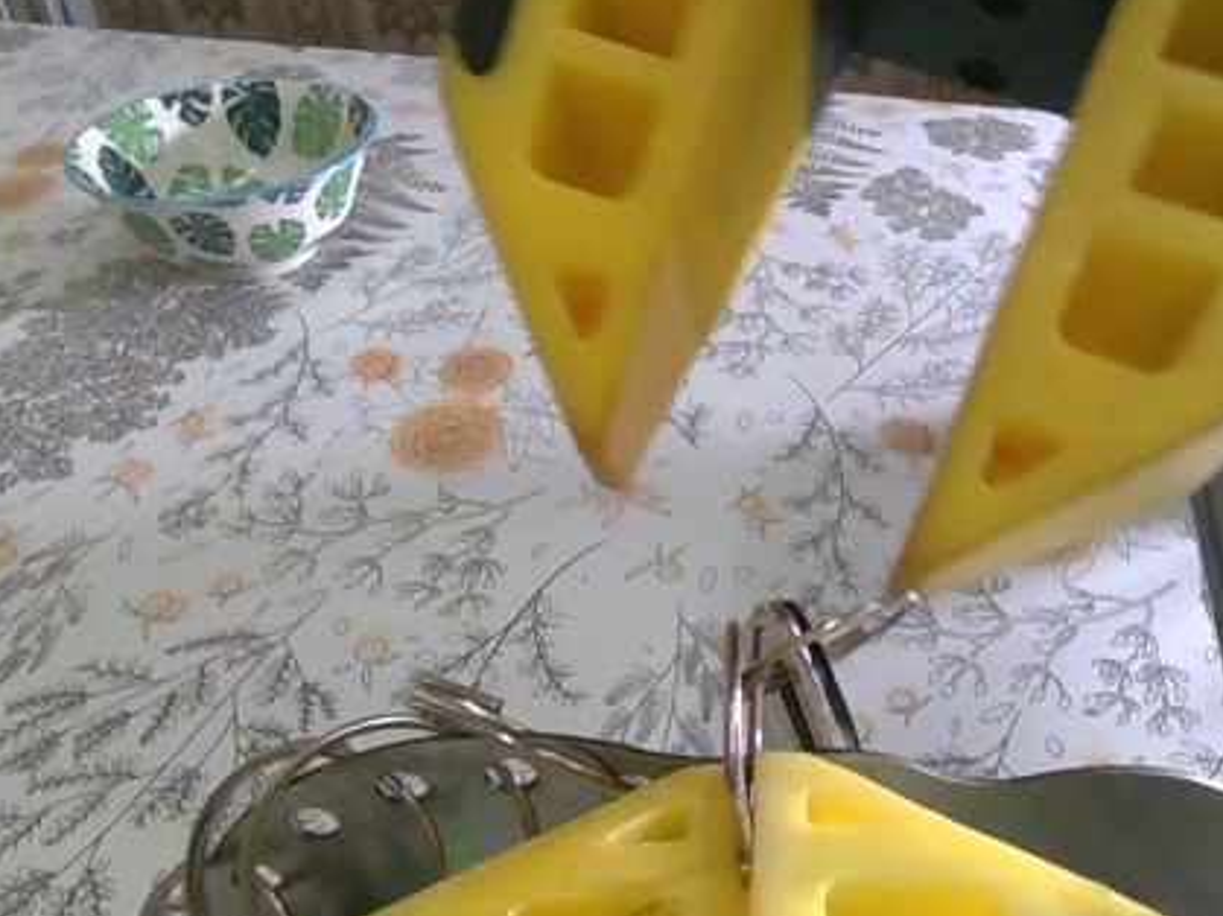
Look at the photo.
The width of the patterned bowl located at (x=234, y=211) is 0.111 meters.
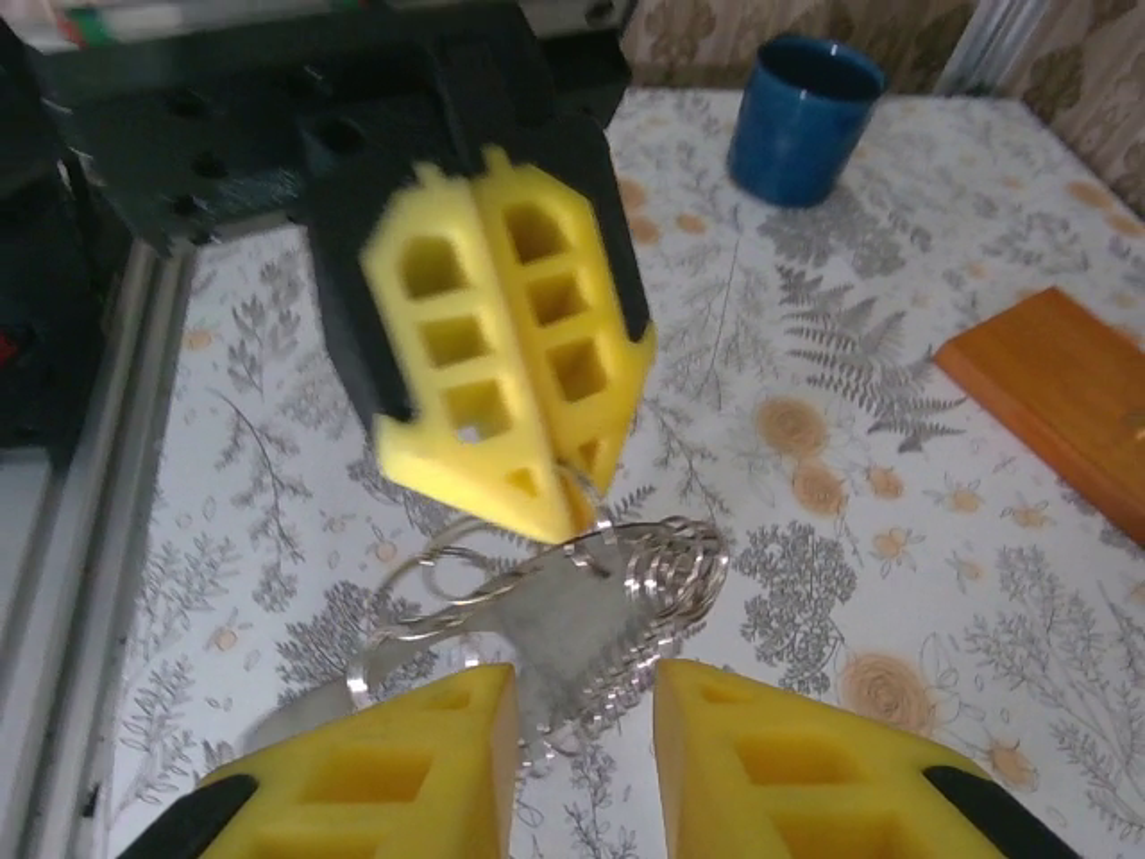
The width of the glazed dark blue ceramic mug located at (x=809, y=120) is 0.083 meters.
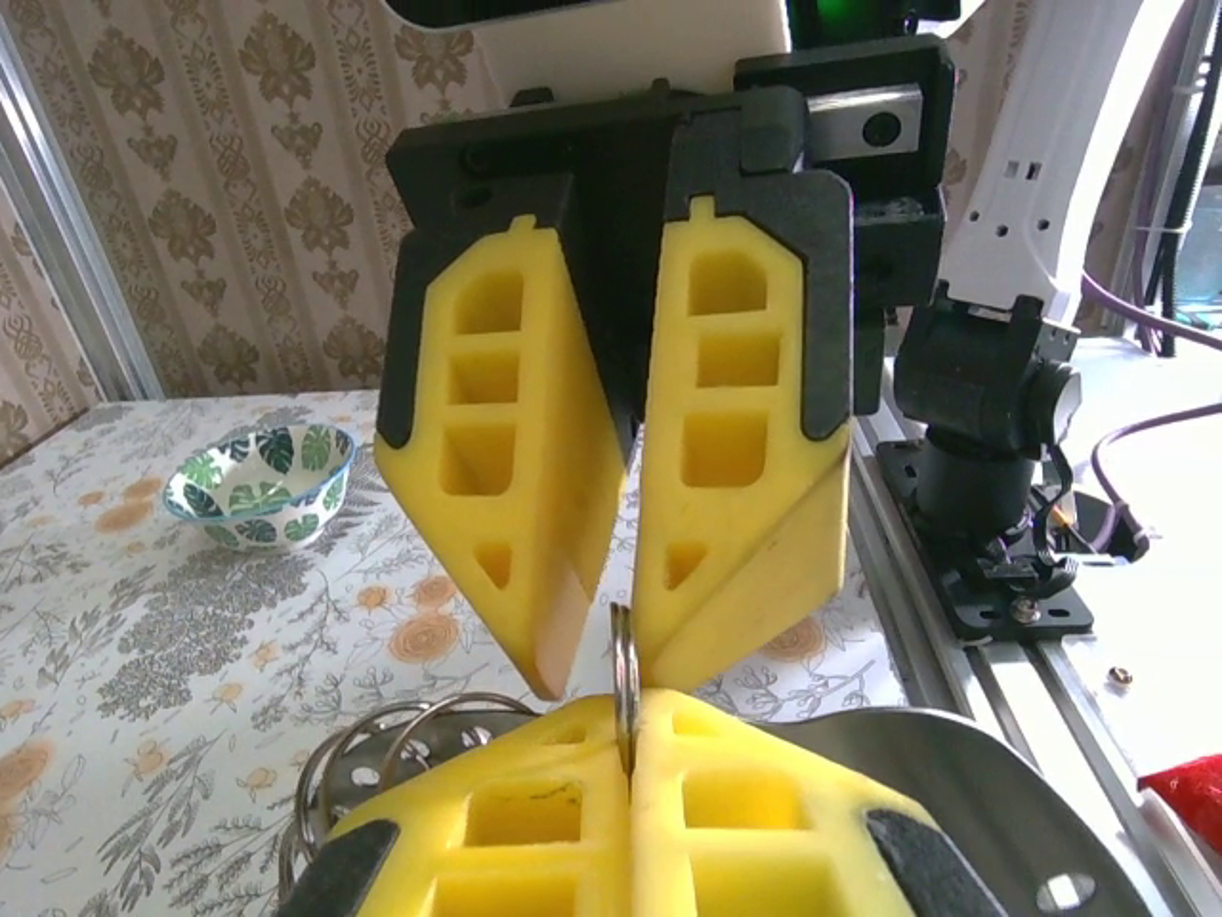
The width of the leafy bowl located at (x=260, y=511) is 0.117 meters.
